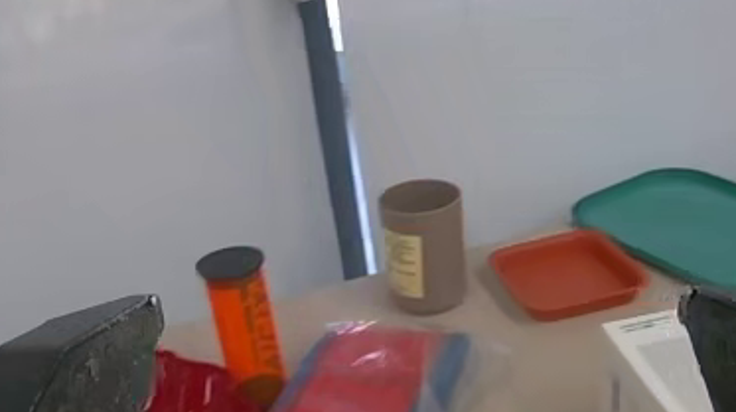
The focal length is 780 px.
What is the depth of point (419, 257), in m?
0.737
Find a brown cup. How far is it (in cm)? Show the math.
Position in the image: (423, 243)
Endpoints: (384, 250), (465, 244)
Apparent size = sqrt((465 - 384)^2 + (250 - 244)^2) = 81 px
Real size ≈ 7.8 cm
Depth = focal length * real size / apparent size = 780 * 7.8 / 81 = 75.1 cm
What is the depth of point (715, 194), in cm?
93.7
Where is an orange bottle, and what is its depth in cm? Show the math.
Position in the image: (239, 314)
Endpoints: (218, 337), (273, 321)
Apparent size = sqrt((273 - 218)^2 + (337 - 321)^2) = 57 px
Real size ≈ 4.6 cm
Depth = focal length * real size / apparent size = 780 * 4.6 / 57 = 62.9 cm
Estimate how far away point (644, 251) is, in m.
0.807
